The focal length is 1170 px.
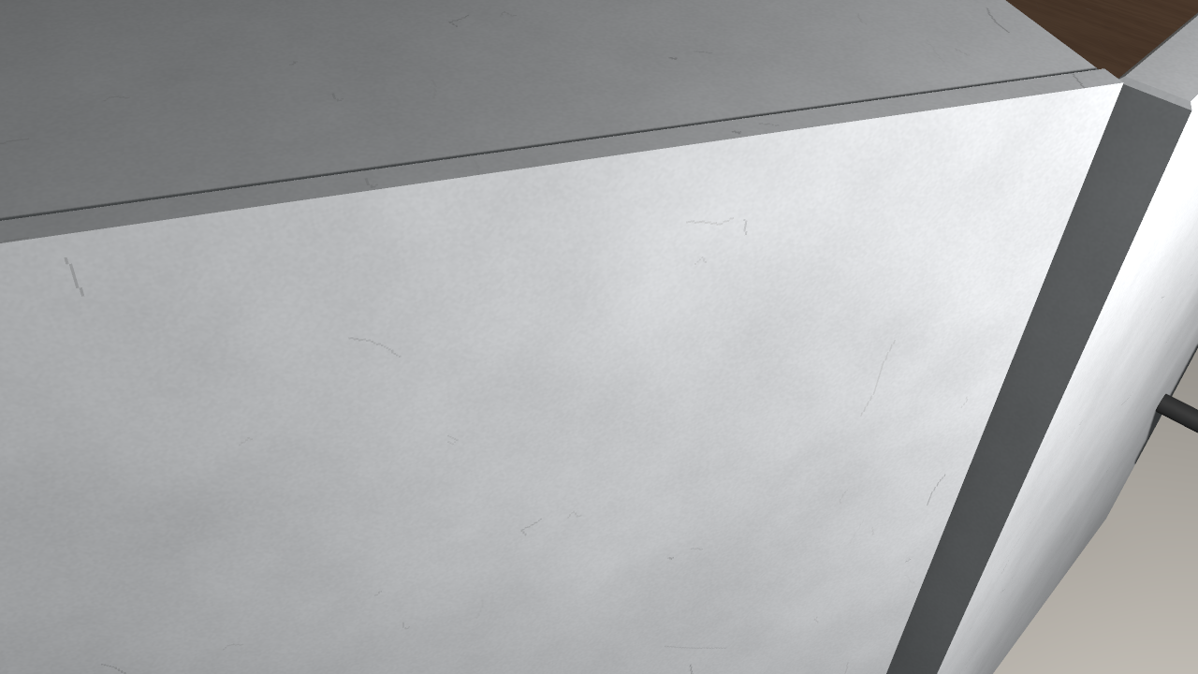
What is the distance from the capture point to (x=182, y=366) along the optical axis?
175 millimetres

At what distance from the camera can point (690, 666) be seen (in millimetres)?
288

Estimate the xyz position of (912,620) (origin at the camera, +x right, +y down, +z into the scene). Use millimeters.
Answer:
(85, 76, 315)

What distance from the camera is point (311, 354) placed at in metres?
0.183

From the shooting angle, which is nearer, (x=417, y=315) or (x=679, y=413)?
(x=417, y=315)

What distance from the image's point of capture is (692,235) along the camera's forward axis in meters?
0.195

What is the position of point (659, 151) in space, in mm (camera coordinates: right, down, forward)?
(9, -29, 181)

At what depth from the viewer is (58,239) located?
0.508 ft

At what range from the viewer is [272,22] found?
0.204 metres

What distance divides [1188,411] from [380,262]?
372mm

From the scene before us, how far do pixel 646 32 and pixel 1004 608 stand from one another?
249 mm

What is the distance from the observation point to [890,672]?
33.2cm

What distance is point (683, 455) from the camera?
23.2 centimetres

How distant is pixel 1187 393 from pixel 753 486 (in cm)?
44.6

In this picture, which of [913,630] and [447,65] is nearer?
[447,65]

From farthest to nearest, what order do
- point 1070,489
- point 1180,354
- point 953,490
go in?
point 1180,354 → point 1070,489 → point 953,490

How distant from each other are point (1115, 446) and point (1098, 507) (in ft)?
0.262

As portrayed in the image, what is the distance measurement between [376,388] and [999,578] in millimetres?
204

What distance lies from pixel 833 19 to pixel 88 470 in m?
0.152

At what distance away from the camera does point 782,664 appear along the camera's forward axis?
304 mm

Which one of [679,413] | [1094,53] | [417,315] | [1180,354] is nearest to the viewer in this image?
[417,315]

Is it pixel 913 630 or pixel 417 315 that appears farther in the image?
pixel 913 630

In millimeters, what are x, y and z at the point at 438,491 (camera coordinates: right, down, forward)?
(-29, 28, 214)
